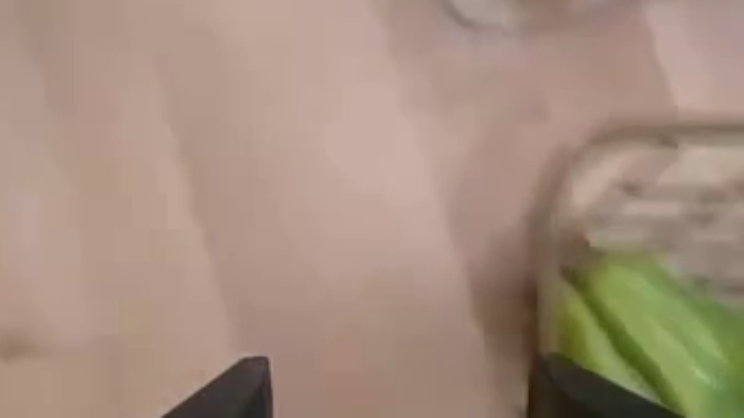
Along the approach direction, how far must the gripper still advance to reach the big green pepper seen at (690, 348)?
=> Along the tool axis, the big green pepper seen at (690, 348) sits beyond the tool tip by 9.1 cm.
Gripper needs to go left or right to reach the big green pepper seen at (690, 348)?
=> Compared with the jaws, the big green pepper seen at (690, 348) is off to the right.
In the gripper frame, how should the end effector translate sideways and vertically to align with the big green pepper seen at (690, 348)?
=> In the gripper's own frame, pointing the fingers straight at the big green pepper seen at (690, 348) calls for a shift of 9.6 cm to the right and 3.8 cm down.
